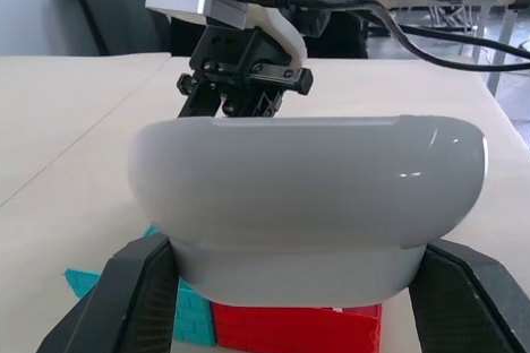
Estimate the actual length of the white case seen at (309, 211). approximately 5.6 cm
